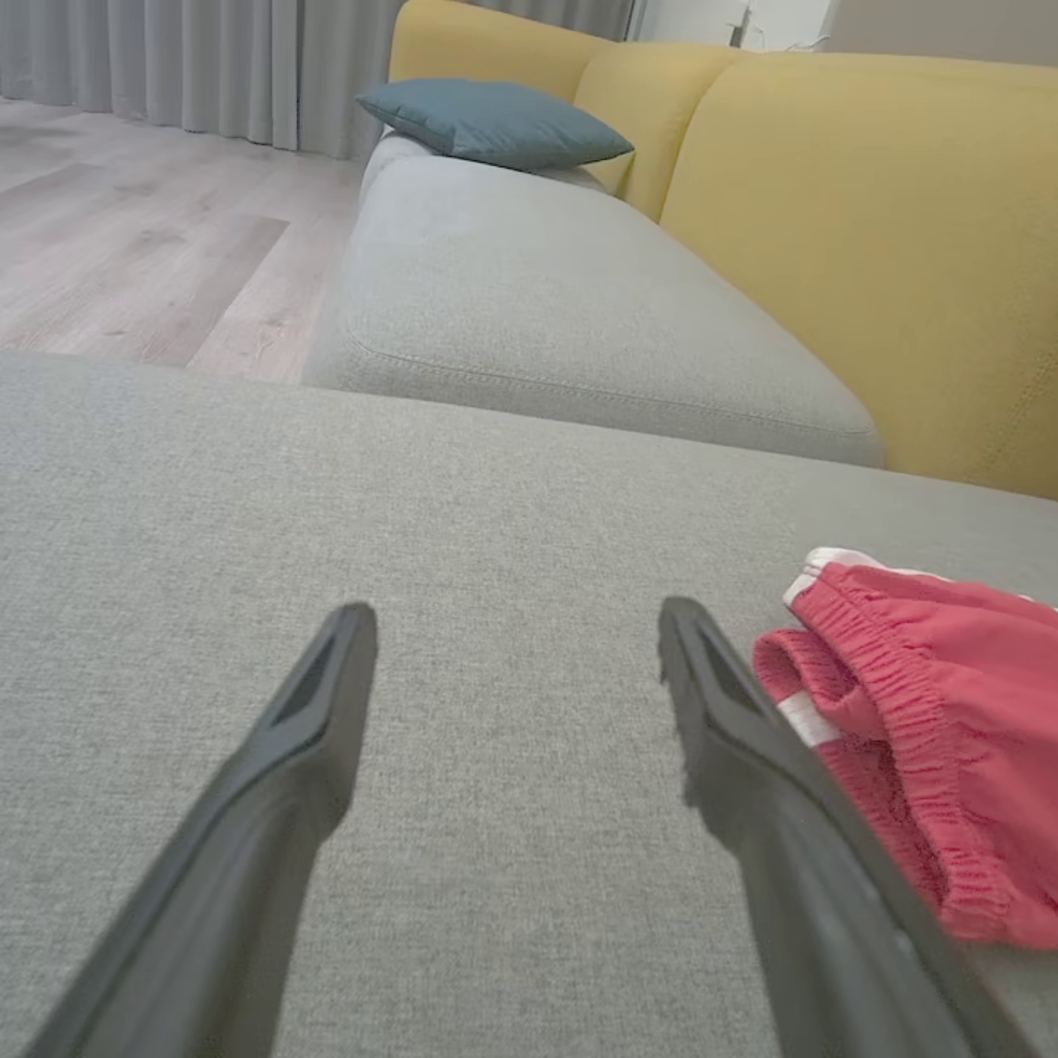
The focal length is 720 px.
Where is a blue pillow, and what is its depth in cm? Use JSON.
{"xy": [495, 122], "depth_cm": 150.9}
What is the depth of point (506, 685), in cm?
24.3
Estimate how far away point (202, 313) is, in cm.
143.9
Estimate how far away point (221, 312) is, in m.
1.46
